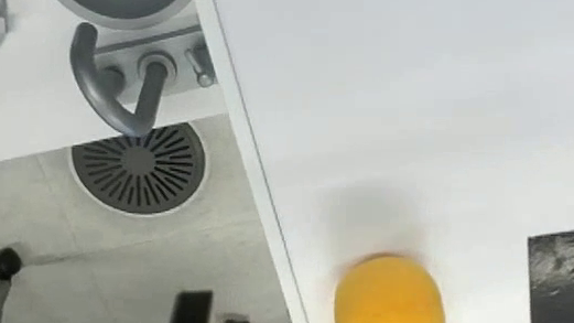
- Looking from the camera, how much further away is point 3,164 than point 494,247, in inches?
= 37.1
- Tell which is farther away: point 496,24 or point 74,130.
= point 74,130
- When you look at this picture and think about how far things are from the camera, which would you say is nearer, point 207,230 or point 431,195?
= point 431,195
